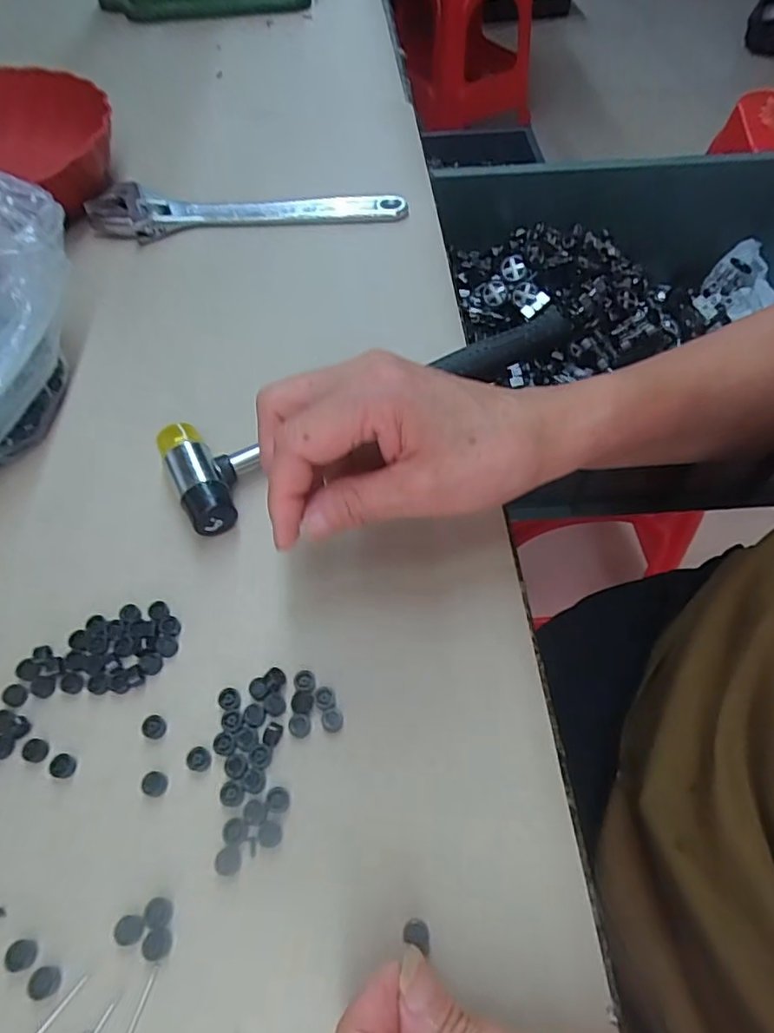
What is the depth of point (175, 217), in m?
0.433
